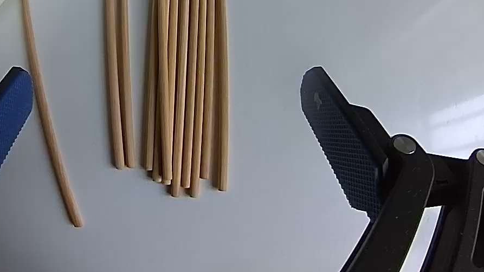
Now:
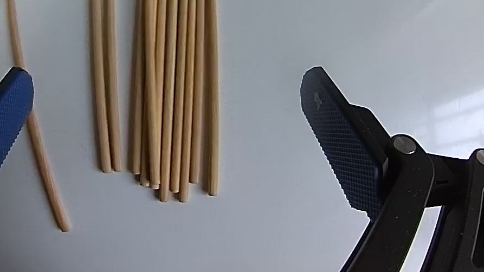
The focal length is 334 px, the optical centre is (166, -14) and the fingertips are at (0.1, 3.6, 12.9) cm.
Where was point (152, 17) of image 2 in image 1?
[165, 19]
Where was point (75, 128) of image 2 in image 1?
[88, 125]
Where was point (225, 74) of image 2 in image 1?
[234, 75]
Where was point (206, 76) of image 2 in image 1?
[216, 77]
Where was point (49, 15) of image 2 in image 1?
[64, 16]
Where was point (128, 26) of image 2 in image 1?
[141, 28]
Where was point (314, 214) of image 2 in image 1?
[316, 212]
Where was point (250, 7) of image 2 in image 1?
[257, 11]
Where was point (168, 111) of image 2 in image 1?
[180, 110]
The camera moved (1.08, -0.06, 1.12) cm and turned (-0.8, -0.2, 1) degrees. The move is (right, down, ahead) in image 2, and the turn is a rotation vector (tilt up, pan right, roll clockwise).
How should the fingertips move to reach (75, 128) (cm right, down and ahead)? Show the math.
Same point in image 1: (88, 125)
Lens distortion: too large to triangulate
Depth by eye ~ 22.8 cm
Right of the camera ~ -6.9 cm
Down from the camera ~ 10.7 cm
From the fingertips = (right, down, depth) - fingertips = (-6.9, 10.7, 22.8) - (0.1, 3.6, 12.9) = (-7.0, 7.1, 9.9) cm
If I closed now, would that point be between the fingertips? no
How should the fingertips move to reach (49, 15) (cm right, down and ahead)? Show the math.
Same point in image 1: (64, 16)
Lens distortion: too large to triangulate
Depth by eye ~ 27.4 cm
Right of the camera ~ -10.1 cm
Down from the camera ~ 2.5 cm
From the fingertips = (right, down, depth) - fingertips = (-10.1, 2.5, 27.4) - (0.1, 3.6, 12.9) = (-10.2, -1.1, 14.5) cm
If I closed now, would that point be between the fingertips? no
